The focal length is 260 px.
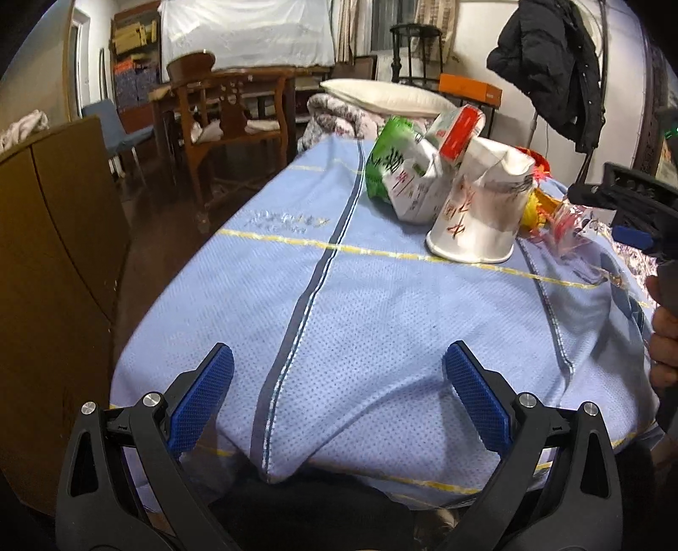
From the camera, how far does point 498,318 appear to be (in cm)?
13.8

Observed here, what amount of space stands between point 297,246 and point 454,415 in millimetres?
147

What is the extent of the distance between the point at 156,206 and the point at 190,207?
348mm

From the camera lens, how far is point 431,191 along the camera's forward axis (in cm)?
18.0

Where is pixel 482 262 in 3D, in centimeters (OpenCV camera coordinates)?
(10.9, -0.6, 17.8)

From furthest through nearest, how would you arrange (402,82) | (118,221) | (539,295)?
(402,82), (118,221), (539,295)

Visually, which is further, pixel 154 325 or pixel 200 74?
pixel 200 74

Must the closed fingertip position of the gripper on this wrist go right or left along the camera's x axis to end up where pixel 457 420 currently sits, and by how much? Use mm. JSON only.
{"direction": "right", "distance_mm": 52}

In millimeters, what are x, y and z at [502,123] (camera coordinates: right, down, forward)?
(1042, -946, 1231)

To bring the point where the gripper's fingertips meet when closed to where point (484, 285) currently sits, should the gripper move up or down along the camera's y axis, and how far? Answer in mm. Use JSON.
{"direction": "up", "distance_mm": 25}

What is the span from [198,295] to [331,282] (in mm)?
84

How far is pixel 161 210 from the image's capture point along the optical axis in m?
1.301

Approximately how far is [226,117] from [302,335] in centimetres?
98.5

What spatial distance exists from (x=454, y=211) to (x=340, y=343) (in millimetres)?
115

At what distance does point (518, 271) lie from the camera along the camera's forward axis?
0.567 feet

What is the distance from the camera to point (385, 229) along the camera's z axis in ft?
0.682

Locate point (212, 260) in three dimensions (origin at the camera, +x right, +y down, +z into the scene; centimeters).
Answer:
(-9.2, -0.8, 17.1)

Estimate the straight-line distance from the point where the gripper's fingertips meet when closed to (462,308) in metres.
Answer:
0.076

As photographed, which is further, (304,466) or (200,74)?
(200,74)

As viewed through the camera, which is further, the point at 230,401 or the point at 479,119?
the point at 479,119

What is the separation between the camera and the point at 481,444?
0.082 meters

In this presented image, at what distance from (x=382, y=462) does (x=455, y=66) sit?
2145 mm

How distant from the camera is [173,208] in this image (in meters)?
1.306

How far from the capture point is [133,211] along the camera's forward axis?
4.334 ft

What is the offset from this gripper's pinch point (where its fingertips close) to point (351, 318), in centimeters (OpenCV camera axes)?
(0.7, -1.0, 0.8)

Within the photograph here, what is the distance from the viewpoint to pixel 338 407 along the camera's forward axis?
0.099m

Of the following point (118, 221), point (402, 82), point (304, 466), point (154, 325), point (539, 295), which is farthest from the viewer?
point (402, 82)
